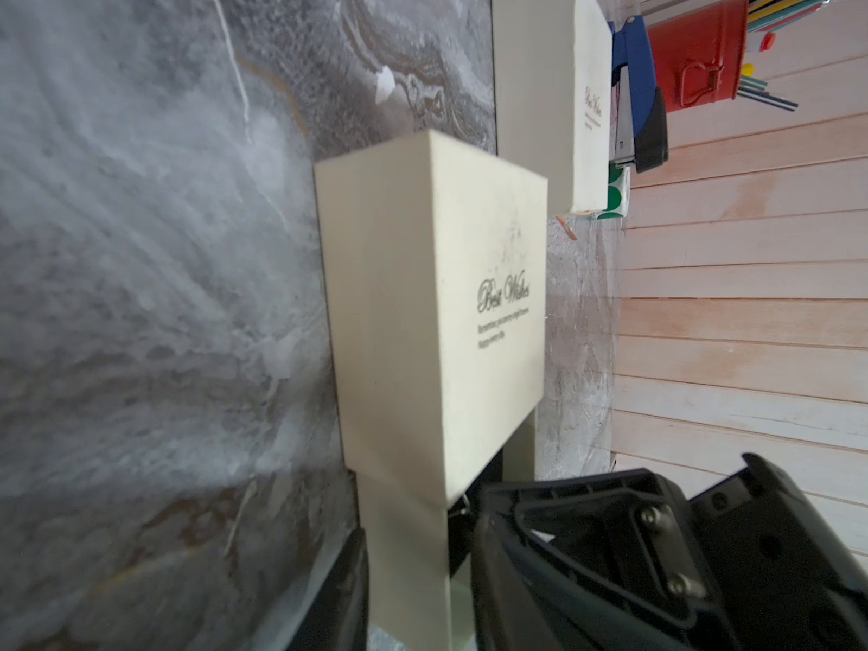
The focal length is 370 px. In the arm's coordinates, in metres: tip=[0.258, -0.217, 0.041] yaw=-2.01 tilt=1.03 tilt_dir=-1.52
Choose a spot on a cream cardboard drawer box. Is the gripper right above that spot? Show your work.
Cream cardboard drawer box: at (432, 213)
Spot straight below the gripper: (420, 539)
Gap right in the image ≈ -0.013 m (as if seen from straight overhead; perspective puts the point's pixel right of the landing spot)
Gap up in the image ≈ 0.074 m
Image right, in the arm's axes = (cos(yaw), sin(yaw)) = (cos(-2.01), sin(-2.01)) = (-0.425, -0.905)
Image up, in the arm's axes = (-sin(yaw), cos(yaw)) = (0.905, -0.425)
Move = gap right × image right + gap up × image up = -0.013 × (-0.425, -0.905) + 0.074 × (0.905, -0.425) = (0.072, -0.020) m
Target = tip + move = (0.258, -0.217) + (0.072, -0.020) = (0.330, -0.237) m
Length of the move = √(0.072² + (-0.020)²) = 0.075 m
Lined up (within 0.02 m)? 0.075 ≥ 0.02, so no
